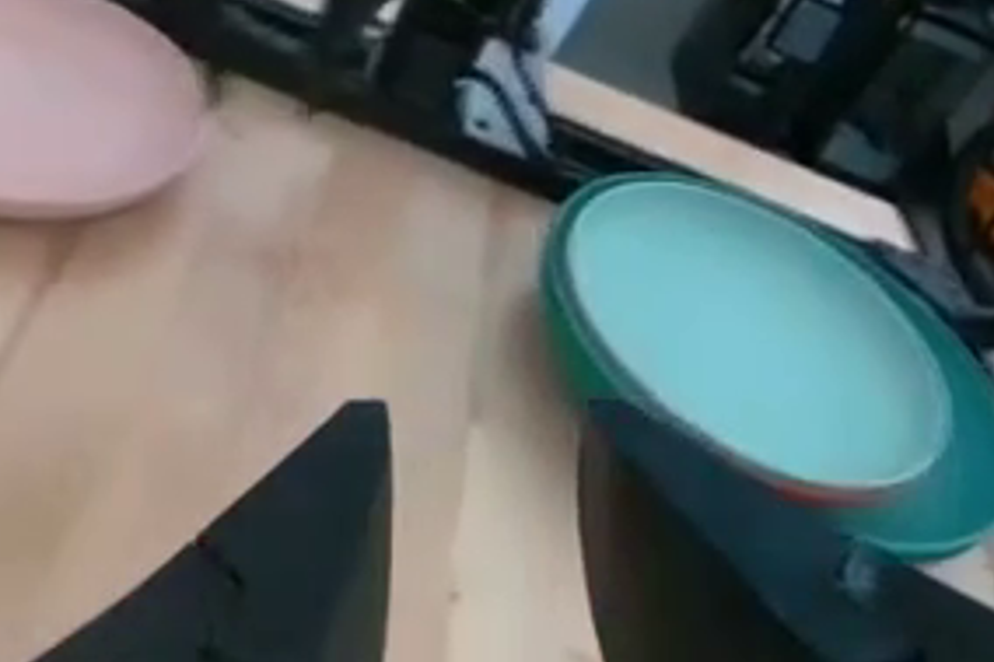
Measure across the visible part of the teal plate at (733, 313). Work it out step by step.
Actual span ≈ 20.1 cm
Edges: (570, 207), (935, 455)
Apparent span = √((935 - 570)² + (455 - 207)²) = 441 px
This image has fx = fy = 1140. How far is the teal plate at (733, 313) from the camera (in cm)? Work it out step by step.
Depth = focal length · actual span / apparent span = 1140 · 20.1 / 441 = 52.0 cm
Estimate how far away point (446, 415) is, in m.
0.50
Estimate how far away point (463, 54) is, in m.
0.65
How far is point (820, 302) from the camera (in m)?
0.59
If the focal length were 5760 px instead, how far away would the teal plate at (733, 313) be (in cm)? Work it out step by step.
Depth = focal length · actual span / apparent span = 5760 · 20.1 / 441 = 262.5 cm
